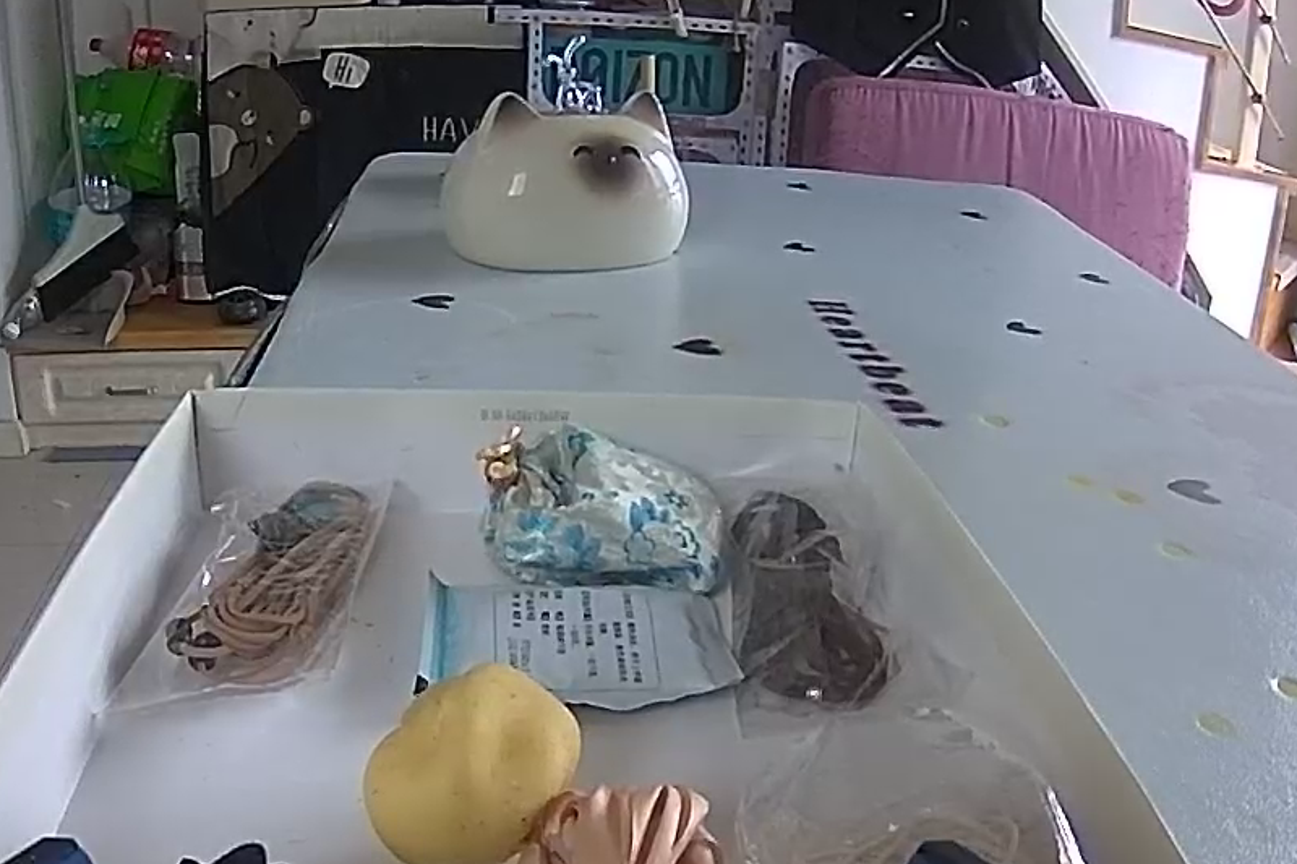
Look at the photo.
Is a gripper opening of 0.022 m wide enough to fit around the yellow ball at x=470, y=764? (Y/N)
N
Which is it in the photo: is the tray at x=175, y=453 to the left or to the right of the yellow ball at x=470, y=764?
Left
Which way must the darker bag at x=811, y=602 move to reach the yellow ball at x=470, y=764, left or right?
Left
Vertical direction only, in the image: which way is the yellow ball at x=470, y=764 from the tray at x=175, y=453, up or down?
Down
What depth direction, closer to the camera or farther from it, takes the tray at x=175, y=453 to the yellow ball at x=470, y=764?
Closer
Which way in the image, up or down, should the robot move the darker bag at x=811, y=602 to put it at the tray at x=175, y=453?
Up
